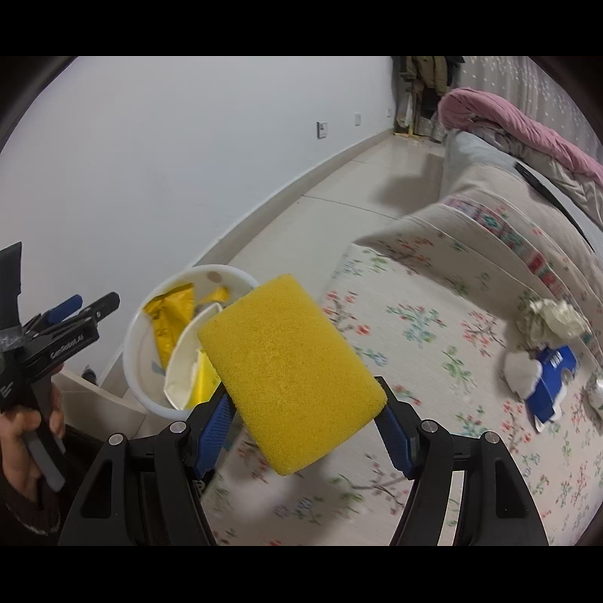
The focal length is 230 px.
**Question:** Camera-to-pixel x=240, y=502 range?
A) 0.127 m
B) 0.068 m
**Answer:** A) 0.127 m

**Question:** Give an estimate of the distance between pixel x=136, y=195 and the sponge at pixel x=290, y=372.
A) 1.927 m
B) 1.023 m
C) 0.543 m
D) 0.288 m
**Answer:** C) 0.543 m

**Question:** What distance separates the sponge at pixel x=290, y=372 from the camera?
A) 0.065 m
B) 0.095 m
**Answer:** B) 0.095 m

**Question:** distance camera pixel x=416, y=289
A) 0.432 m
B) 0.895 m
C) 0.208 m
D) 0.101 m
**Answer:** C) 0.208 m

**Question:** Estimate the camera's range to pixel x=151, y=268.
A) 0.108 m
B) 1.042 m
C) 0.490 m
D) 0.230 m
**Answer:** C) 0.490 m

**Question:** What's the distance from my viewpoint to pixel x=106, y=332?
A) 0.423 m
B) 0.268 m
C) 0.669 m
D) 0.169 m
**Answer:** A) 0.423 m

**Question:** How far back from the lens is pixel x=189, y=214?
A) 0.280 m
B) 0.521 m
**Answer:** B) 0.521 m

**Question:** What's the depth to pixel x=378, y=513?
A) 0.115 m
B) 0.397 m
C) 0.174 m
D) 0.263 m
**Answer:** A) 0.115 m

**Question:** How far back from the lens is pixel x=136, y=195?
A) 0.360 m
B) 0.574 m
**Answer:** A) 0.360 m

